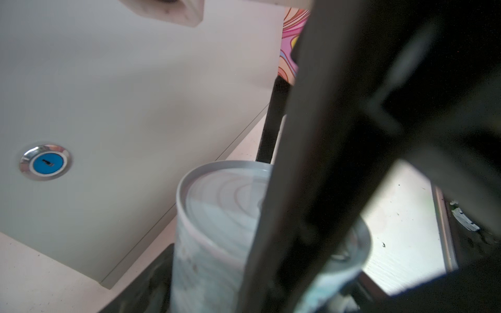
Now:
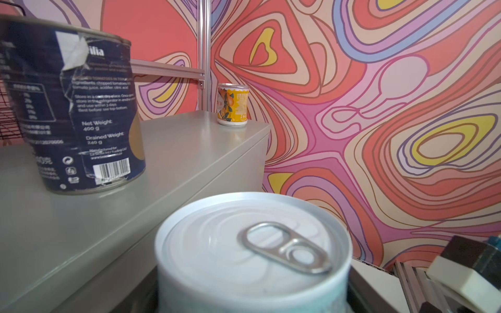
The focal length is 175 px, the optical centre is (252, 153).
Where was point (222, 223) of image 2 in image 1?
moved
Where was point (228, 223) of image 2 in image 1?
moved
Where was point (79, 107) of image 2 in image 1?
out of view
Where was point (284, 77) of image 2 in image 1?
out of view
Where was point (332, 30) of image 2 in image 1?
out of view
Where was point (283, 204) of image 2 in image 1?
moved
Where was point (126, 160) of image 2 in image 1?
out of view
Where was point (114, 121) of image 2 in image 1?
out of view
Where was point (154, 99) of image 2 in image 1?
out of view
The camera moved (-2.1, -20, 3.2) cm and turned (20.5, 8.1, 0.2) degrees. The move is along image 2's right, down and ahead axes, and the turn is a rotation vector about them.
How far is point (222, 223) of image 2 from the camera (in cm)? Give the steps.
Same point in image 1: it moved, so can't triangulate
Depth ~ 8.0 cm
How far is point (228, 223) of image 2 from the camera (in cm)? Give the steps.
Same point in image 1: it moved, so can't triangulate
Depth ~ 7.9 cm
